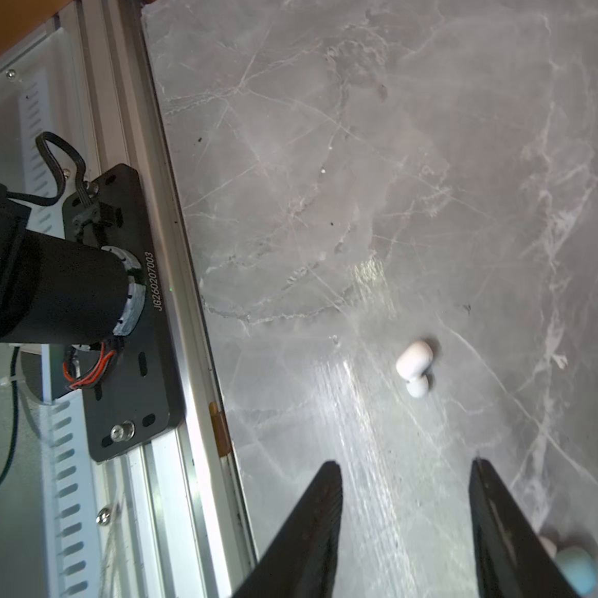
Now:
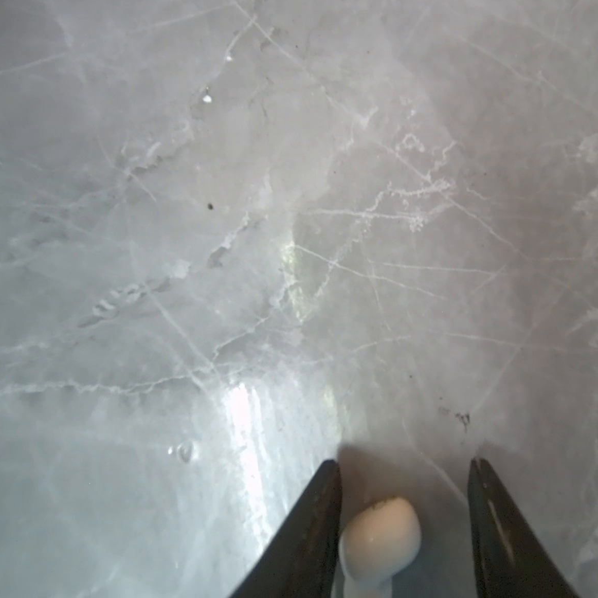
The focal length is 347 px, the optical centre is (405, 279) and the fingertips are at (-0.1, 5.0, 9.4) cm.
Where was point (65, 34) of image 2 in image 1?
[255, 154]
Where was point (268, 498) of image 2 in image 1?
[375, 355]
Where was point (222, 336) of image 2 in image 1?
[345, 284]
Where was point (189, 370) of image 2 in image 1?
[332, 302]
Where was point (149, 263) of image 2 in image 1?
[308, 255]
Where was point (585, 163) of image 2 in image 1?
[526, 160]
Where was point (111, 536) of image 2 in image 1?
[309, 379]
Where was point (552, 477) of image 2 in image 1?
[517, 331]
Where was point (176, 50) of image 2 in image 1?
[305, 150]
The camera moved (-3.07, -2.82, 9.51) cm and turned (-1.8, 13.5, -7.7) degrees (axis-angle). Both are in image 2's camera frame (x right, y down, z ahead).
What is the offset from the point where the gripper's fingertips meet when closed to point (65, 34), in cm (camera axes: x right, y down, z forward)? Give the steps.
In image 1: (255, 154)
Lens distortion: small
With the camera's turn undone = (255, 154) rotated by (1.8, -13.5, 7.7) degrees = (165, 95)
Disparity in x = 165 - 65 = 100 px
Pixels from centre = 165 - 405 = -240 px
Depth = (focal length · move right - pixels from centre · move ahead) / disparity = (347 · (-3.07) - (-240) · 9.51) / 100 = (-1065.29 - (-2282.4)) / 100 = 1217.11 / 100 = 12.2 cm
Right of the camera ≈ -12.0 cm
Down from the camera ≈ -8.2 cm
From the fingertips = (right, down, depth) - fingertips = (-12.0, -8.2, 12.2) - (-0.1, 5.0, 9.4) = (-11.9, -13.2, 2.8) cm
Would the fingertips close on that exact spot? no
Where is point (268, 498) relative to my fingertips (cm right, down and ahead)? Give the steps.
In image 1: (375, 355)
Lens distortion: small
With the camera's turn undone = (375, 355) rotated by (1.8, -13.5, 7.7) degrees = (280, 337)
Disparity in y = 337 - 498 = -161 px
Pixels from centre = 337 - 279 = 58 px
Depth = (focal length · move down - pixels from centre · move ahead) / disparity = (347 · (-2.82) - 58 · 9.51) / (-161) = (-978.54 - 551.58) / (-161) = -1530.12 / (-161) = 9.5 cm
Right of the camera ≈ -3.8 cm
Down from the camera ≈ 5.6 cm
From the fingertips = (right, down, depth) - fingertips = (-3.8, 5.6, 9.5) - (-0.1, 5.0, 9.4) = (-3.7, 0.6, 0.1) cm
Would the fingertips close on that exact spot? maybe
